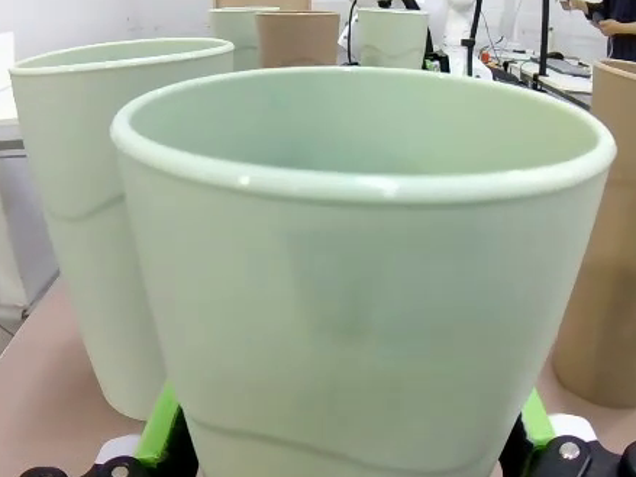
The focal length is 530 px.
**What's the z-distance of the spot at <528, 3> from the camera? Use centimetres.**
In this image, the depth of the spot at <528, 3> is roughly 296.3 centimetres.

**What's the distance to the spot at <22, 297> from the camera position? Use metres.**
From the viewpoint of this photo, the spot at <22, 297> is 1.919 metres away.

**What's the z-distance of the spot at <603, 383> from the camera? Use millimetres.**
The spot at <603, 383> has a depth from the camera of 225 millimetres.

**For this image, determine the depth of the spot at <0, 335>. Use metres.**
From the viewpoint of this photo, the spot at <0, 335> is 1.712 metres away.

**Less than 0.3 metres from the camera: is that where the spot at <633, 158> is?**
Yes

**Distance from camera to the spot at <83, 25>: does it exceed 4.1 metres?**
No

